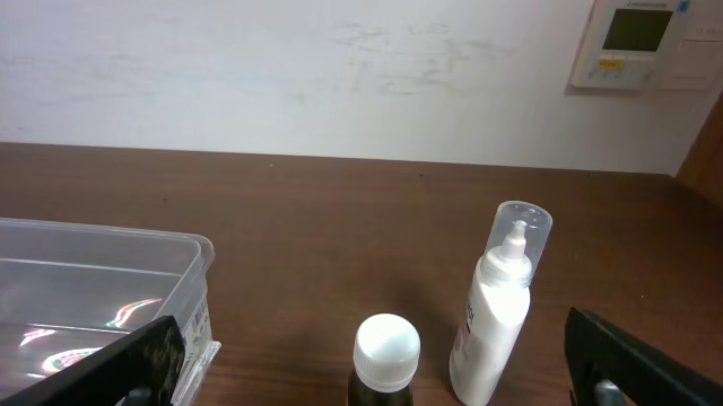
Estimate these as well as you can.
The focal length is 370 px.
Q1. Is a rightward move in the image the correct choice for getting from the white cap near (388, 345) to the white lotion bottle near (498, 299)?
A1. Yes

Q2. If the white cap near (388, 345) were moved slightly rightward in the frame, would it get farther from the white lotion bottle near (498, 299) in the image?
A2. No

